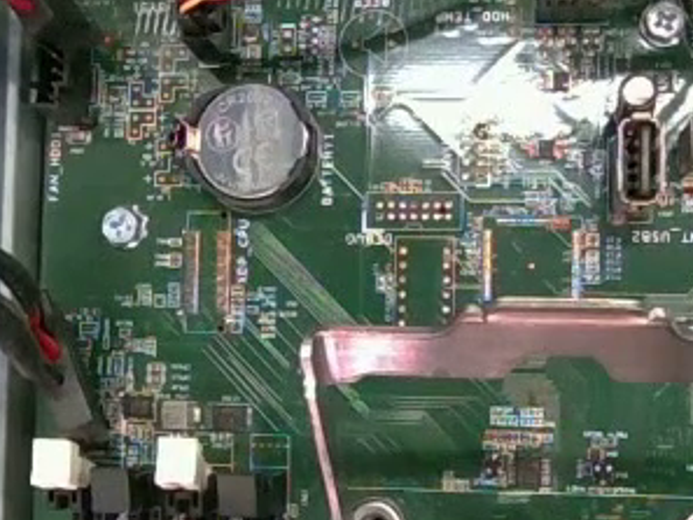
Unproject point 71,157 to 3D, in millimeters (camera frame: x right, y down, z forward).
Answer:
(-49, -18, 174)

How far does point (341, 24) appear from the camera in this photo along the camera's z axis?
16.9 centimetres

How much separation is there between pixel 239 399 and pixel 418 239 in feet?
0.137

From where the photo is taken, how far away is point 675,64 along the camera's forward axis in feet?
0.518

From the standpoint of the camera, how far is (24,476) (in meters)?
0.165

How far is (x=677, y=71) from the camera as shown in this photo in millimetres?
158

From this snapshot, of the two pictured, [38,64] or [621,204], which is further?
[38,64]

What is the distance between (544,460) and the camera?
153 mm

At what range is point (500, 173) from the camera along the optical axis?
6.32 inches

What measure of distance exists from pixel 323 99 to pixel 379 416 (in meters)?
0.056

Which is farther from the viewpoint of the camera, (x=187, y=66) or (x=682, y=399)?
(x=187, y=66)

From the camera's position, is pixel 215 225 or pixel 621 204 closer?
pixel 621 204

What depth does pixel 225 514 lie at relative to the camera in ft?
0.469

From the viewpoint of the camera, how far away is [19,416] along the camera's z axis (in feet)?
0.542

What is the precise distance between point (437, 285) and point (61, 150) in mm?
72

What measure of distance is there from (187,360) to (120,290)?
1.8 centimetres

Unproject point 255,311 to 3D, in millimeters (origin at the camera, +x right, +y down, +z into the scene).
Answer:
(-16, 9, 164)

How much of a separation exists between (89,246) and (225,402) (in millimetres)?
37

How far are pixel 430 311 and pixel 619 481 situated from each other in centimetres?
4.3

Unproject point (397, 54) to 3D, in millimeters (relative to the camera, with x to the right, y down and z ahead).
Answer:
(9, -35, 166)

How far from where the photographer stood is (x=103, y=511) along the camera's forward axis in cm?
14.6
